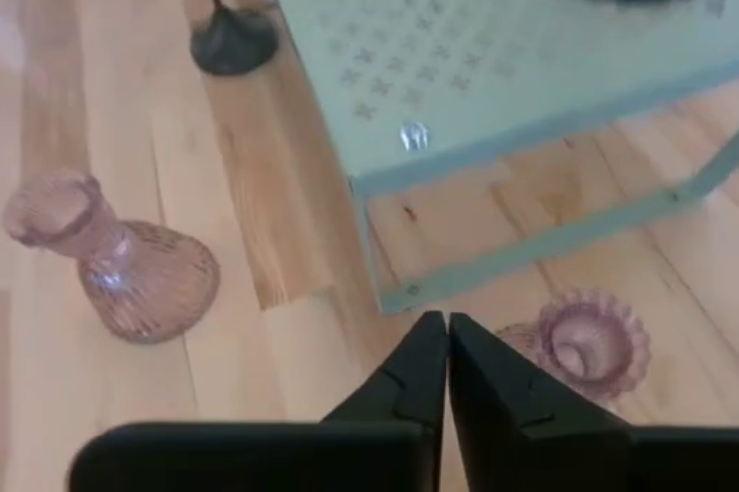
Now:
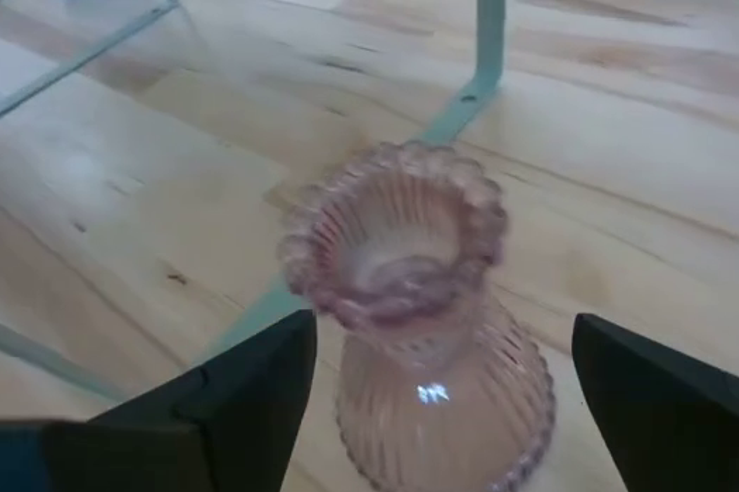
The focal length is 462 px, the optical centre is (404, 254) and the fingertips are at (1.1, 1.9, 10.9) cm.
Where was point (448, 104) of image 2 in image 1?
[654, 191]
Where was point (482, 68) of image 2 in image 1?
[701, 176]
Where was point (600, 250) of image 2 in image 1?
[685, 368]
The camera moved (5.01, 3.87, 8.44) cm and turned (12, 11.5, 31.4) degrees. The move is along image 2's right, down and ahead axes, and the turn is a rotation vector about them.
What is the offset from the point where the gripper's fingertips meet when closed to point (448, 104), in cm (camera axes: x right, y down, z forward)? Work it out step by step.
Match in image 1: (654, 191)
Lens distortion: small
Without the rotation = (654, 191) rotated by (-12, -11.5, -31.4) degrees = (507, 200)
Disparity in y = 200 − 104 = 96 px
Pixels from centre = 200 − 254 = -54 px
Depth = (focal length × move down − pixels from centre × move ahead) / disparity = (462 × 3.87 − (-54) × 8.44) / 96 = (1787.94 − (-455.76)) / 96 = 2243.7 / 96 = 23.4 cm
Right of the camera = (x − centre x) × depth / focal length = (448 − 404) × 23.4 / 462 = 2.2 cm
Down from the camera = (y − centre y) × depth / focal length = (104 − 254) × 23.4 / 462 = -7.6 cm
From the fingertips = (right, down, depth) − fingertips = (2.2, -7.6, 23.4) − (1.1, 1.9, 10.9) = (1.1, -9.5, 12.5) cm
Between the fingers? no
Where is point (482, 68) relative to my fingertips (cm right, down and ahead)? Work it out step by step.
Match in image 1: (701, 176)
Lens distortion: small
Without the rotation = (701, 176) rotated by (-12, -11.5, -31.4) degrees = (531, 170)
Disparity in y = 170 − 68 = 102 px
Pixels from centre = 170 − 254 = -84 px
Depth = (focal length × move down − pixels from centre × move ahead) / disparity = (462 × 3.87 − (-84) × 8.44) / 102 = (1787.94 − (-708.96)) / 102 = 2496.9 / 102 = 24.5 cm
Right of the camera = (x − centre x) × depth / focal length = (482 − 404) × 24.5 / 462 = 4.1 cm
Down from the camera = (y − centre y) × depth / focal length = (68 − 254) × 24.5 / 462 = -9.9 cm
From the fingertips = (right, down, depth) − fingertips = (4.1, -9.9, 24.5) − (1.1, 1.9, 10.9) = (3.0, -11.8, 13.6) cm
Between the fingers? no
